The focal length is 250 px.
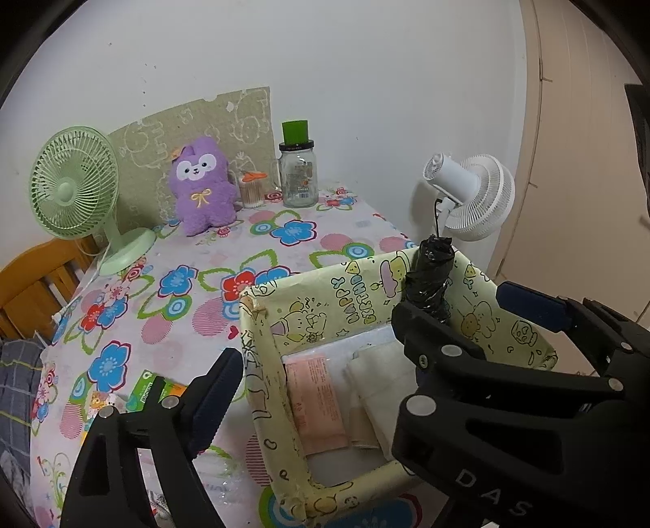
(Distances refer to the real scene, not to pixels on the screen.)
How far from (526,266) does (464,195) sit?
2.150 ft

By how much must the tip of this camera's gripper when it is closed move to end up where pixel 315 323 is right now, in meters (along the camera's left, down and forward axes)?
(0.010, -0.001, 0.084)

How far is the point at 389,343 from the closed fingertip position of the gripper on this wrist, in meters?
0.084

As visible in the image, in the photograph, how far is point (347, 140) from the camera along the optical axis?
1.941ft

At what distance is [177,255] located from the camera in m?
0.407

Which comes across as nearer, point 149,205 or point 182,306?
point 182,306

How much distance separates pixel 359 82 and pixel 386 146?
0.691ft

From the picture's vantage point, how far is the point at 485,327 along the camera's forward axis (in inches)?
7.07

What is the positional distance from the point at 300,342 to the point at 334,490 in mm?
148

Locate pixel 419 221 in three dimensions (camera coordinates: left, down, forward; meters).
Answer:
(-0.340, -0.228, 0.861)

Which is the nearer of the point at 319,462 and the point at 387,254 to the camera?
the point at 319,462

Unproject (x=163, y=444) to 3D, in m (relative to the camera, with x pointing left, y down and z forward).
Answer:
(0.048, 0.047, 0.050)

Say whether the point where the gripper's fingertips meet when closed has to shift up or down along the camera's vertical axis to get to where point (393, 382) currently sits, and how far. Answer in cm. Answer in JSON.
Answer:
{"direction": "down", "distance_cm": 3.9}

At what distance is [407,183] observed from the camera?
740 millimetres

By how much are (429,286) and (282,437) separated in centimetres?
15.7

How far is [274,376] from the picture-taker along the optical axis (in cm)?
16.2

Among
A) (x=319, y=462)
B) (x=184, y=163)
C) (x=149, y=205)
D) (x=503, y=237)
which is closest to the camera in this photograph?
(x=319, y=462)

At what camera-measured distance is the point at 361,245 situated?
0.394m

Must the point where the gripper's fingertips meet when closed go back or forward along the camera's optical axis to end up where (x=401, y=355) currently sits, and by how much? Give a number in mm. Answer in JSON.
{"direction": "forward", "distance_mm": 53}

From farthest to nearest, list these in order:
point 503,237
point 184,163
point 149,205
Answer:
point 503,237
point 149,205
point 184,163

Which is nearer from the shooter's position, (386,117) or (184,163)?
(184,163)

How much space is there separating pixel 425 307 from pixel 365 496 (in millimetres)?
161

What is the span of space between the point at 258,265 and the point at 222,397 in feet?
0.979

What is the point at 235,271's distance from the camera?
14.18 inches

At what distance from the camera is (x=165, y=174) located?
18.57 inches

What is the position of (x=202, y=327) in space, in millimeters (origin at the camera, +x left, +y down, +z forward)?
(154, 54, 277)

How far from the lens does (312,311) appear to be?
0.206 metres
